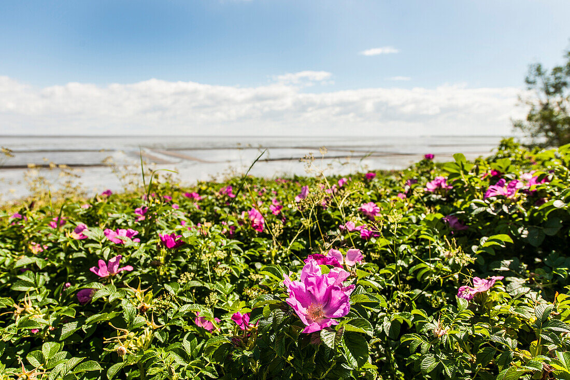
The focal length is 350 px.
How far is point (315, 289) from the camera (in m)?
0.392
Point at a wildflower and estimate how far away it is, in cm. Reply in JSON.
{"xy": [319, 296], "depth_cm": 38.9}
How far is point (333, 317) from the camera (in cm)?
36.5
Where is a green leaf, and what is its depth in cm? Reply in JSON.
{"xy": [359, 325], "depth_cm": 38.7}
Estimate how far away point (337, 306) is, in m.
0.377
